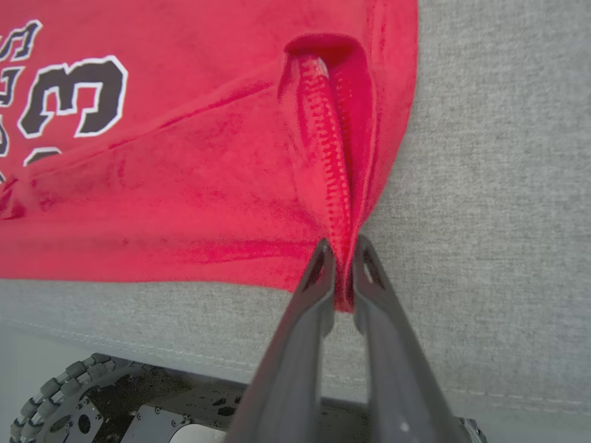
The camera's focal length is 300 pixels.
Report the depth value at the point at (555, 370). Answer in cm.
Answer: 8.7 cm
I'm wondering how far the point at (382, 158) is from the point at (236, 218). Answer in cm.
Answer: 6.6 cm
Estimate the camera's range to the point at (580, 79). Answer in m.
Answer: 0.083 m
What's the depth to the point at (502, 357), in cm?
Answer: 9.3 cm
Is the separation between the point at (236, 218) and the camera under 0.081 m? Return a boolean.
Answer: false
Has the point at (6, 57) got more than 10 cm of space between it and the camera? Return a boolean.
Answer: true
